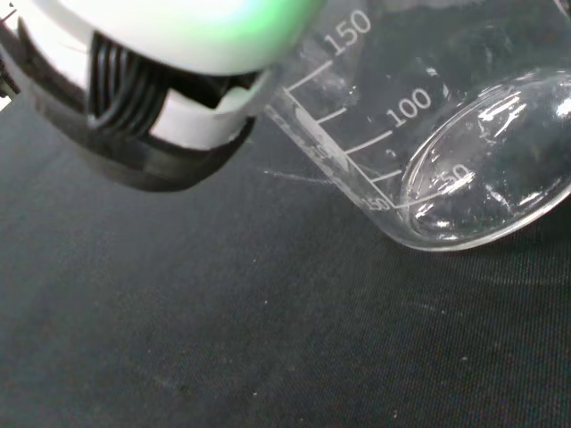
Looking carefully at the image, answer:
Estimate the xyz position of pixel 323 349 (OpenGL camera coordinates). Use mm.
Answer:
(9, -34, -136)

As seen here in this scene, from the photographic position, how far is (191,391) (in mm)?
150

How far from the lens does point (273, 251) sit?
0.175m

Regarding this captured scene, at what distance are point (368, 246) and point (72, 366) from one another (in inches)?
4.36

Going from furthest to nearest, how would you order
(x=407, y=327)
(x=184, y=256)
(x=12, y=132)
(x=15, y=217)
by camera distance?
(x=12, y=132), (x=15, y=217), (x=184, y=256), (x=407, y=327)

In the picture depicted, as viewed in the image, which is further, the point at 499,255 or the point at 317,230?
the point at 317,230

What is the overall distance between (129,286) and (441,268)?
12.0cm

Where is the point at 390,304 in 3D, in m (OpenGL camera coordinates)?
(0.025, -0.022, -0.135)

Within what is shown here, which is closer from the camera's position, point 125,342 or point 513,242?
point 513,242

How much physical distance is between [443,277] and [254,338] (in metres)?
0.054

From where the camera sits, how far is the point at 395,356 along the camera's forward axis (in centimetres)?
12.4

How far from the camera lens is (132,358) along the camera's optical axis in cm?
17.3

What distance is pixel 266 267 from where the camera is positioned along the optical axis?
0.171 metres

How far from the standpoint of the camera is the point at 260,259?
0.175m

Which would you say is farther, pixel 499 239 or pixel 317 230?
pixel 317 230

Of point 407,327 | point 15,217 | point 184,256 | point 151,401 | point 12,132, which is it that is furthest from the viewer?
point 12,132

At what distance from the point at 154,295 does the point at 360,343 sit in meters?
0.088

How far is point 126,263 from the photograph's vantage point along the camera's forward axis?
219 millimetres

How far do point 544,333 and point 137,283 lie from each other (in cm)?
14.2

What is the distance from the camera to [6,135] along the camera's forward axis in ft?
1.614

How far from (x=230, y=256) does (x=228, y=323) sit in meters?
0.029

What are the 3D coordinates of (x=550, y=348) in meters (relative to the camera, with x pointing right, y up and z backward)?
(0.051, -0.026, -0.107)

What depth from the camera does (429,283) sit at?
13.3cm
